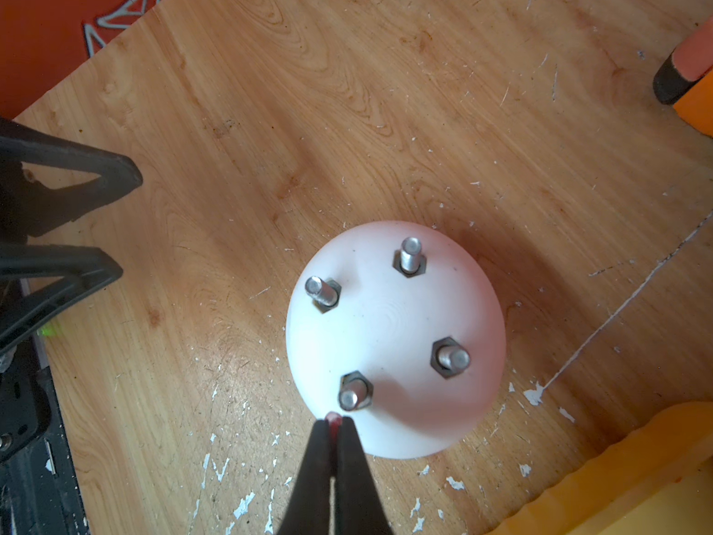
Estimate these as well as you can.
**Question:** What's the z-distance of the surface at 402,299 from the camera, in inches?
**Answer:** About 5.0 inches.

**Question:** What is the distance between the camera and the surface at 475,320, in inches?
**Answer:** Maybe 5.2 inches.

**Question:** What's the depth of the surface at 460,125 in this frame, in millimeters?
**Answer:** 273 millimeters or so.

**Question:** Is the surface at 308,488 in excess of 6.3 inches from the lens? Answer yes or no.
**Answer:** No

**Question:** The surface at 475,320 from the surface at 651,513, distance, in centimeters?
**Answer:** Just about 18.1 centimeters.

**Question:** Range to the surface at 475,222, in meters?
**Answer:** Roughly 0.252 meters.

